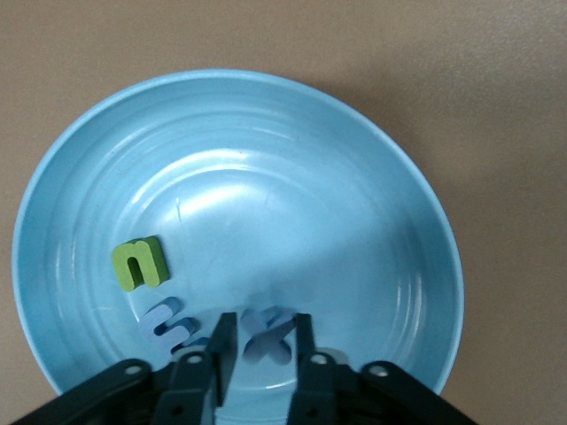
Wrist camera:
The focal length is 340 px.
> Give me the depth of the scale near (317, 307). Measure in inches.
I can't answer that: there isn't a scale in the photo.
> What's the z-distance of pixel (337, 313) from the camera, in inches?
6.6 inches
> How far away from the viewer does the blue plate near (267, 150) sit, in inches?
6.0 inches
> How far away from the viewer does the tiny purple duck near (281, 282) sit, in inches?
I don't see a tiny purple duck.
